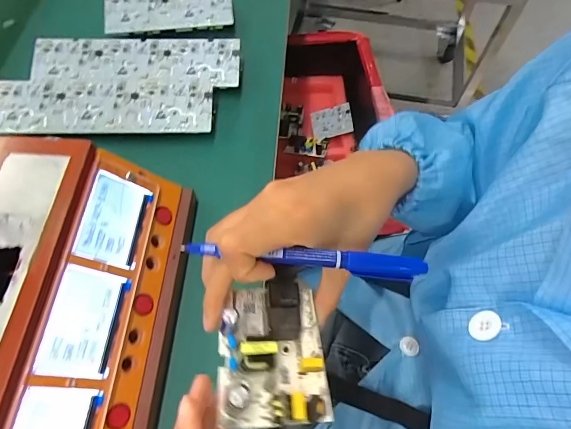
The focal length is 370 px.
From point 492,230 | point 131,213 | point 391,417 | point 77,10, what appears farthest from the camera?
point 77,10

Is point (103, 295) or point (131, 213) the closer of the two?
point (103, 295)

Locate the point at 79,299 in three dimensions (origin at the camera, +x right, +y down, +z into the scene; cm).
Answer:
(-14.8, 6.1, 26.6)

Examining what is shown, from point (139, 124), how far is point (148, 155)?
3.4 centimetres

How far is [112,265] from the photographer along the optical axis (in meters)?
0.287

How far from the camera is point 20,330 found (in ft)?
0.783

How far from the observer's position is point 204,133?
1.309 feet

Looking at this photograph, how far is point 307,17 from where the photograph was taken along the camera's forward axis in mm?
1421

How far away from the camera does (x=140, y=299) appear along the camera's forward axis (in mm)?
299

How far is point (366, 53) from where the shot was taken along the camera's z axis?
72.3cm

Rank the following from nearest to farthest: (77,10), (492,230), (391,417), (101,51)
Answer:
1. (492,230)
2. (391,417)
3. (101,51)
4. (77,10)

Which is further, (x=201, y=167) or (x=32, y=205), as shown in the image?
(x=201, y=167)

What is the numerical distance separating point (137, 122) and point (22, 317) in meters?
0.229

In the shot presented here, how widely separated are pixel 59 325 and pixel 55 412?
54 millimetres

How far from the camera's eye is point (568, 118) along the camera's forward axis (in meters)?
0.219

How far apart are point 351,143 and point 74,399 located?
61.1cm

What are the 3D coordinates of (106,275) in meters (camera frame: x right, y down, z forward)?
(-0.137, 0.046, 0.282)

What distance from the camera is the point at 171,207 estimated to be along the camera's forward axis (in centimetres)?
34.2

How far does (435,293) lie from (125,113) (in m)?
0.355

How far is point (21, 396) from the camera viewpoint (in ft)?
0.746

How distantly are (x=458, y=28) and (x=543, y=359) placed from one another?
1.541 m

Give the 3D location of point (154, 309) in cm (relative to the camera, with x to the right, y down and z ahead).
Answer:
(-10.8, 7.8, 30.5)

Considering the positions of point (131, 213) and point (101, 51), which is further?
point (101, 51)
